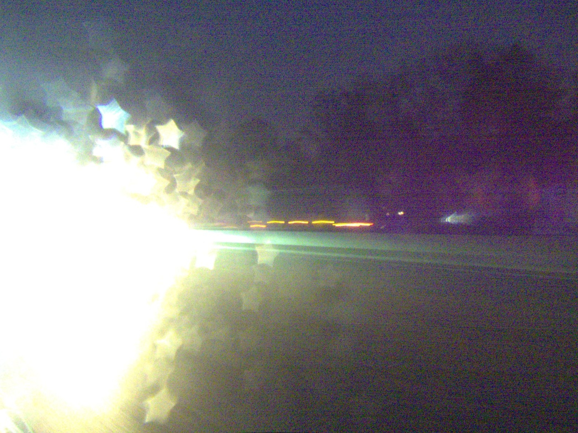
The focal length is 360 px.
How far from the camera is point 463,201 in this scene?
130ft

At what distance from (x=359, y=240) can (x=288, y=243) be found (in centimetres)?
356

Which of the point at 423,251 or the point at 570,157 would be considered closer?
the point at 423,251

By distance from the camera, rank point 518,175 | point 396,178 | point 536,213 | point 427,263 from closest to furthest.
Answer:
point 427,263, point 536,213, point 518,175, point 396,178

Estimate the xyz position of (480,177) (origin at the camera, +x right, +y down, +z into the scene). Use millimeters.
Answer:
(19836, -3959, 37979)

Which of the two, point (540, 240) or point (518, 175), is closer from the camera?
point (540, 240)

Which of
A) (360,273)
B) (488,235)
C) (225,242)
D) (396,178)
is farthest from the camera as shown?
(396,178)

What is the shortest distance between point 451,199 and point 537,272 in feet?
104

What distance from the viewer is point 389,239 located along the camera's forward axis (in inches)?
507

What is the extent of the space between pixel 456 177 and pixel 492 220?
8066 millimetres

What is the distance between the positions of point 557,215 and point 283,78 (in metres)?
38.0

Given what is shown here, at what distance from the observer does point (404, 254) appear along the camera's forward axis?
40.5 ft

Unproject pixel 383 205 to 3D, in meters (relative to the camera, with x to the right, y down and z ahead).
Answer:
(7.49, -0.83, 28.94)

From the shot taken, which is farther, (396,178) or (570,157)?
(396,178)

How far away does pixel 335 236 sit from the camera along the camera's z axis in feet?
47.1

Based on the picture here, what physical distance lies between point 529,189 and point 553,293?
114ft

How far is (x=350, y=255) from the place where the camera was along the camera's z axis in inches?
538

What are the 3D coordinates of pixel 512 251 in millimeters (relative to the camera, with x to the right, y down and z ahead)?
(6355, 966, 10432)

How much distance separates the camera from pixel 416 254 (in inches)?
477

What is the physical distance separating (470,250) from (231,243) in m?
11.2

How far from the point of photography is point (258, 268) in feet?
36.4

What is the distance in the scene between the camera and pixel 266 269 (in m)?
10.8

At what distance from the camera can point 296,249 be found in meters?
15.5
